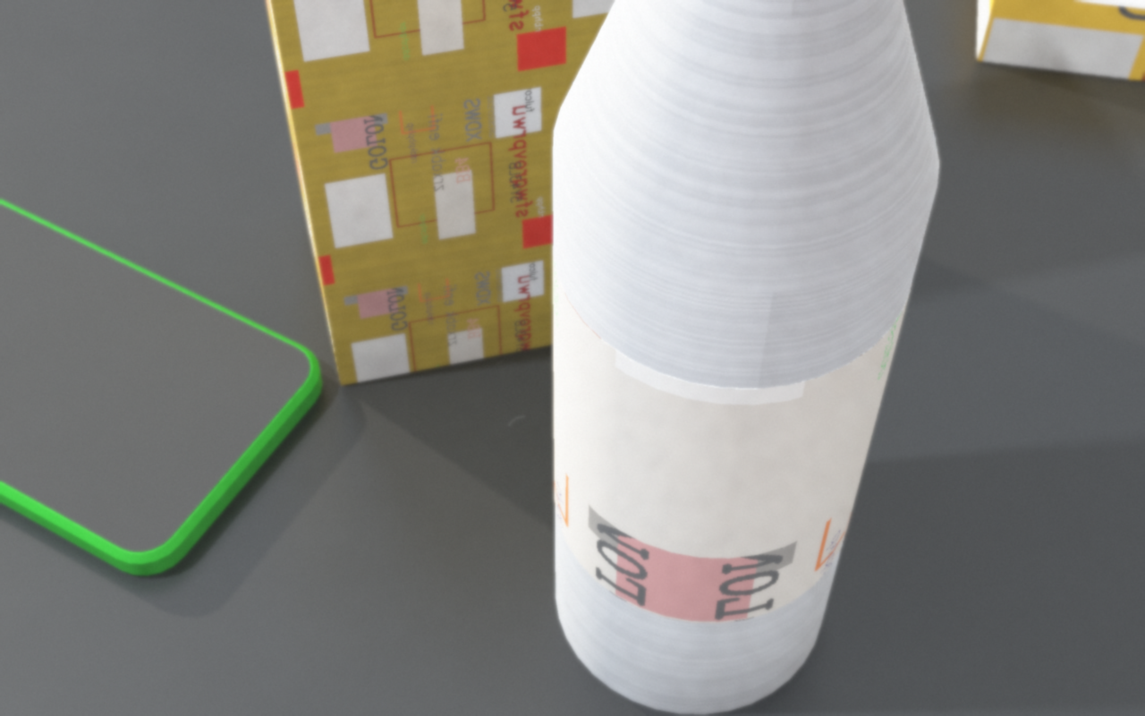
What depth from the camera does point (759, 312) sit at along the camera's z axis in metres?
0.231

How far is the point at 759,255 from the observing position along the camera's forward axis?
0.736 ft

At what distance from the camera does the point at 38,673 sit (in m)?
0.341

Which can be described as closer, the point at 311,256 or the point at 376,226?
the point at 376,226

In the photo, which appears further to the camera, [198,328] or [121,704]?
[198,328]

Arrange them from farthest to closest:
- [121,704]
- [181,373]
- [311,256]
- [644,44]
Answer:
[311,256]
[181,373]
[121,704]
[644,44]

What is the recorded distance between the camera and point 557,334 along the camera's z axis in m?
0.272

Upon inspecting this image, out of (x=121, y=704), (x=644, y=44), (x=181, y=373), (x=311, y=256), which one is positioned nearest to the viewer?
(x=644, y=44)

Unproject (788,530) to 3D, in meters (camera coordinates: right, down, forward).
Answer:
(0.039, 0.031, 0.283)

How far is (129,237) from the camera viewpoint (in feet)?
1.378

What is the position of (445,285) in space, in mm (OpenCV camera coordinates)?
(-30, -17, 370)

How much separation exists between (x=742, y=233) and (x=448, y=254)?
14.9 centimetres

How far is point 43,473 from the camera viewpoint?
1.192ft

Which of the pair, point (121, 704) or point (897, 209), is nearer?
point (897, 209)

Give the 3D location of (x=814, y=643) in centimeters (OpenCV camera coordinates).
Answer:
(5.3, 6.2, 34.5)

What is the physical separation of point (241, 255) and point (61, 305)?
48mm

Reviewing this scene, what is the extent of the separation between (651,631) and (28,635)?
0.459ft

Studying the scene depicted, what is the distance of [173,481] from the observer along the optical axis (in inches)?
14.26

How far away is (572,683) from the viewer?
34.0 centimetres

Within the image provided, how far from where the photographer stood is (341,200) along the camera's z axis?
340 millimetres

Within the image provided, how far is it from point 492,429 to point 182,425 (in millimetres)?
73

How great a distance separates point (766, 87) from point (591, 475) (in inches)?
3.77

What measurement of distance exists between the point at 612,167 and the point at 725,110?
22mm
